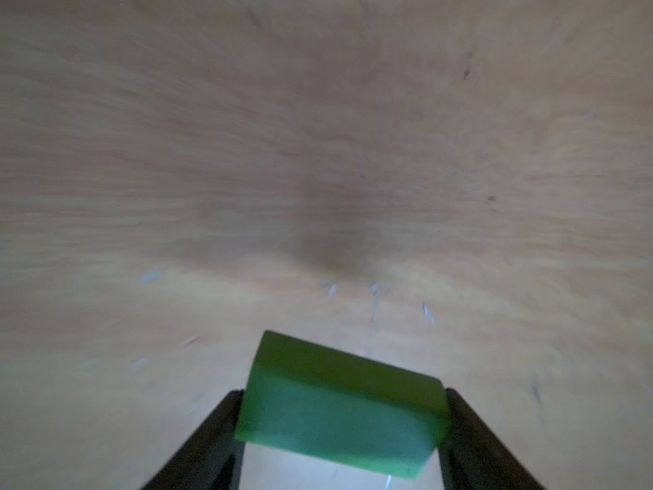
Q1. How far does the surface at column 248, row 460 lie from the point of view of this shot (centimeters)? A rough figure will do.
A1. approximately 14 centimeters

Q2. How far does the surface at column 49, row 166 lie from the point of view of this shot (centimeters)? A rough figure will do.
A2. approximately 12 centimeters

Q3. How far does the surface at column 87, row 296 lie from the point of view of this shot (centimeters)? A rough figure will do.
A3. approximately 13 centimeters

